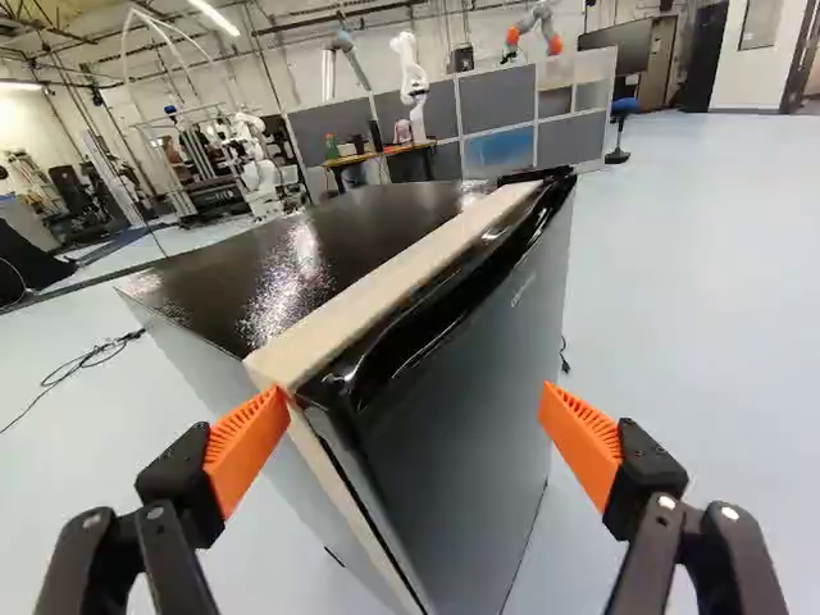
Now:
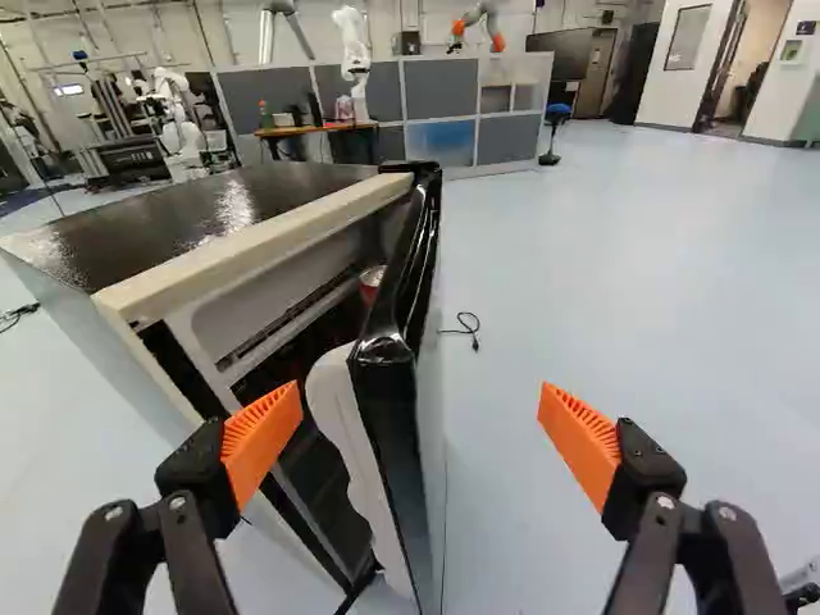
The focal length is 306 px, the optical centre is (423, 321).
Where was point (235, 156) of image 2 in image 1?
[305, 188]
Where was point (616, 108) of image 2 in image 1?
[685, 96]
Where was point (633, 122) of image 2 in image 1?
[707, 109]
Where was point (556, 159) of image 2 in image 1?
[625, 156]
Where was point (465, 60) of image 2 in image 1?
[522, 68]
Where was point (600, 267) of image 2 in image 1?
[702, 271]
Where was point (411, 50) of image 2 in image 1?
[466, 66]
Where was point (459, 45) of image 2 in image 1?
[513, 54]
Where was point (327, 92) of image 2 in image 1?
[386, 119]
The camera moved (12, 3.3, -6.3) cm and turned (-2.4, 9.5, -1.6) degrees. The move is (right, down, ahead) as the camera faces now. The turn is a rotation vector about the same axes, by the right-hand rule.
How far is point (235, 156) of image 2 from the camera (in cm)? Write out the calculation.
Match in image 1: (305, 188)
Lens distortion: small
Without the rotation = (305, 188) rotated by (2.4, -9.5, 1.6) degrees = (243, 156)
Parallax in x = 243 - 235 = 8 px, too small to triangulate
Depth by eye ≈ 274.2 cm
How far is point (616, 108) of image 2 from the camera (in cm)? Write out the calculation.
Match in image 1: (685, 96)
Lens distortion: too large to triangulate
Depth by eye ≈ 653.6 cm
